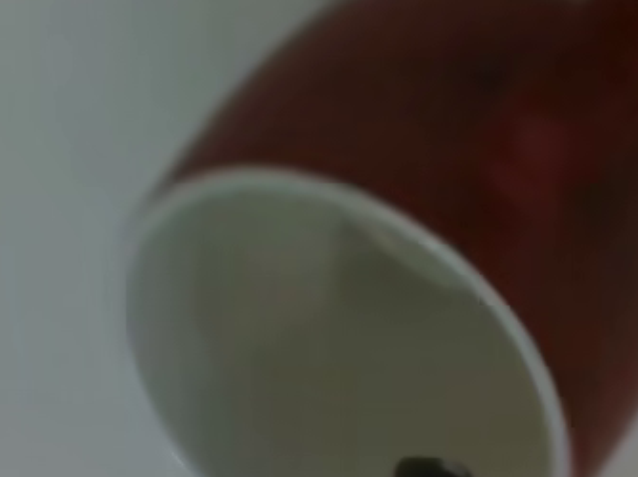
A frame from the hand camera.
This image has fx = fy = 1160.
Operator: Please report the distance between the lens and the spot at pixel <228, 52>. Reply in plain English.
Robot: In this image, the depth of the spot at pixel <228, 52> is roughly 246 mm.
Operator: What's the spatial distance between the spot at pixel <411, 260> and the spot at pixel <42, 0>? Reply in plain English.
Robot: In the real scene, the spot at pixel <411, 260> and the spot at pixel <42, 0> are separated by 101 mm, point to point.
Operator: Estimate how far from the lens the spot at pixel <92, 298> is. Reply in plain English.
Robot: In this image, the depth of the spot at pixel <92, 298> is roughly 301 mm.
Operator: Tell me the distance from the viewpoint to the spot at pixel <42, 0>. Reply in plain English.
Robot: The image puts the spot at pixel <42, 0> at a depth of 258 mm.
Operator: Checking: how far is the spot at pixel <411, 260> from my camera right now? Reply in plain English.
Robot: The range from the camera to the spot at pixel <411, 260> is 246 mm.
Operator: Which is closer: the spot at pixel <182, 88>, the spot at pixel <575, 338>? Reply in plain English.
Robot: The spot at pixel <182, 88> and the spot at pixel <575, 338> differ in depth, and the closer of them is the spot at pixel <575, 338>.
